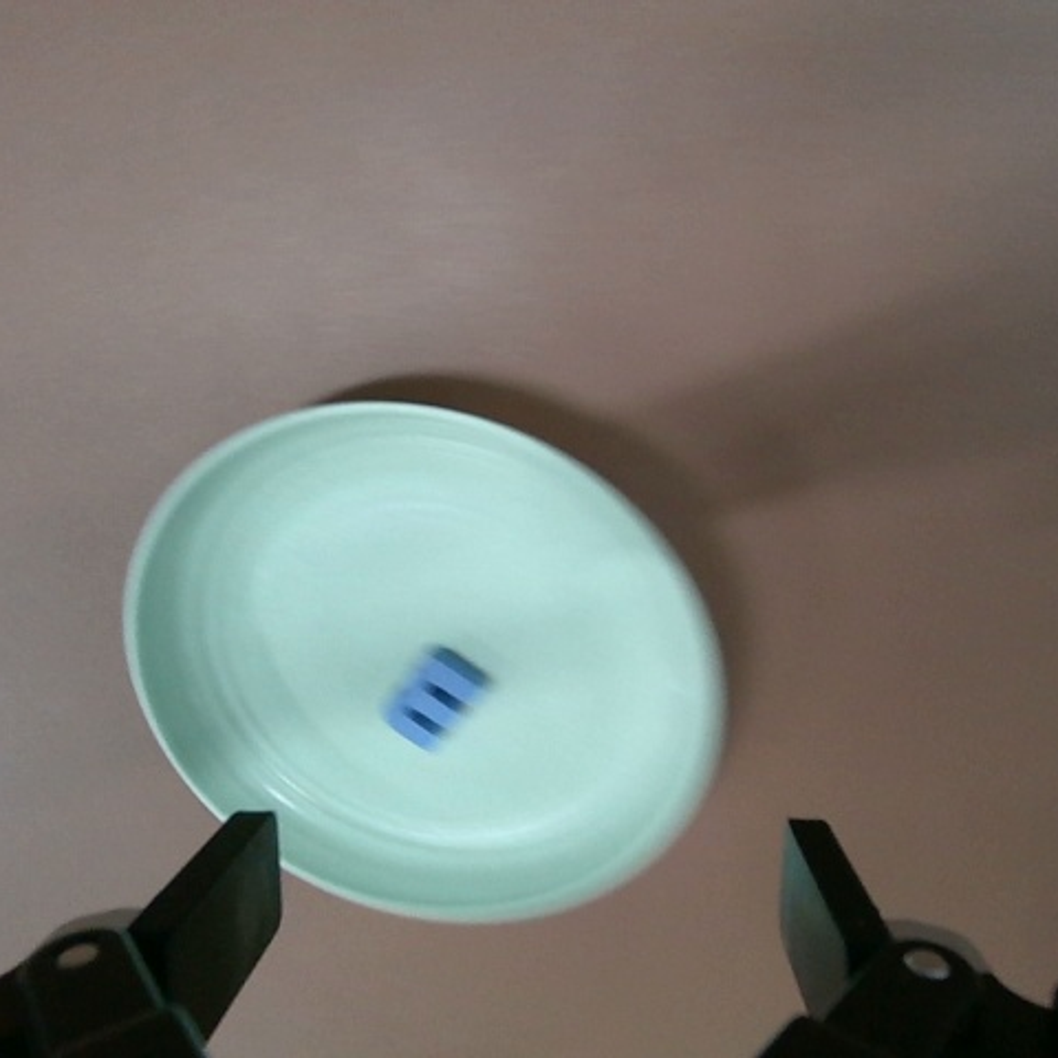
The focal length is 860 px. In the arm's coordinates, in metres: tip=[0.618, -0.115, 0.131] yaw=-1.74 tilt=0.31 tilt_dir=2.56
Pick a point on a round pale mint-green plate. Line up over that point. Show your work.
Round pale mint-green plate: pixel (342, 541)
Spot straight below the gripper: (601, 592)
Gap right in the image ≈ -0.087 m
Gap up in the image ≈ 0.015 m
Image right, in the arm's axes = (cos(yaw), sin(yaw)) = (cos(-1.74), sin(-1.74)) = (-0.168, -0.986)
Image up, in the arm's axes = (-sin(yaw), cos(yaw)) = (0.986, -0.168)
Move = gap right * image right + gap up * image up = -0.087 * (-0.168, -0.986) + 0.015 * (0.986, -0.168) = (0.029, 0.083) m
Goal = tip + move = (0.618, -0.115) + (0.029, 0.083) = (0.647, -0.032) m
Distance to move = sqrt(0.029^2 + 0.083^2) = 0.088 m
Already lined up (within 0.02 m)? 0.088 >= 0.02, so no
